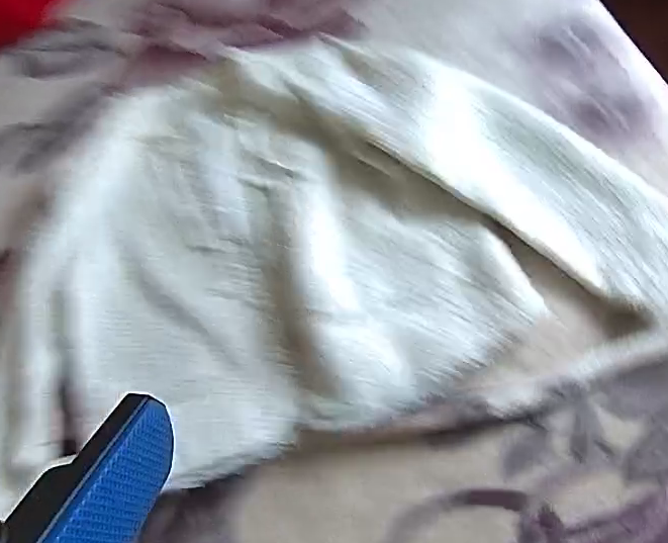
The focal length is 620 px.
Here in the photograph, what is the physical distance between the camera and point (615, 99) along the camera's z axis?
59.9 centimetres

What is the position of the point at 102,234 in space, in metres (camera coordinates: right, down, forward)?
(-0.266, -0.038, 0.678)

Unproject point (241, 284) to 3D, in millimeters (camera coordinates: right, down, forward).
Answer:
(-92, 14, 611)

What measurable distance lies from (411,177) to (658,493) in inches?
14.62

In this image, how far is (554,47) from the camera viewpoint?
25.27 inches

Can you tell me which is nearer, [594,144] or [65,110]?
[594,144]

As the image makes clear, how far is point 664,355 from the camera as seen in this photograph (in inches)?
18.99

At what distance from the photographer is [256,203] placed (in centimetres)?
63.9

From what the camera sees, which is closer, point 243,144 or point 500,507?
point 500,507

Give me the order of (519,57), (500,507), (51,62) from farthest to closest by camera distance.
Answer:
(51,62), (519,57), (500,507)

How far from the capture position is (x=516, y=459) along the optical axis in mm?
484

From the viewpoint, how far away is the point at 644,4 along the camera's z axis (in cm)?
108.1

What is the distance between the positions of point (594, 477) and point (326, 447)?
0.228m

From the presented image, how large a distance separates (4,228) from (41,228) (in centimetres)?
7.8

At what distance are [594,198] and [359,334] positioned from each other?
255mm

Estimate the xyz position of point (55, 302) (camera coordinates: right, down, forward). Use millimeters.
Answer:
(-312, 39, 646)

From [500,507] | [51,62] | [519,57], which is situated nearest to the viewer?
[500,507]

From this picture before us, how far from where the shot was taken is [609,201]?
1.788 ft

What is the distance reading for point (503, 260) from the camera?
55.2cm

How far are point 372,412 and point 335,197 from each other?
0.224 meters

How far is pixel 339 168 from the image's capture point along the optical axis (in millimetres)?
633

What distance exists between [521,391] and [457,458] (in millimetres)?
79

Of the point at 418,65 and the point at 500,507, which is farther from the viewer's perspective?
the point at 418,65
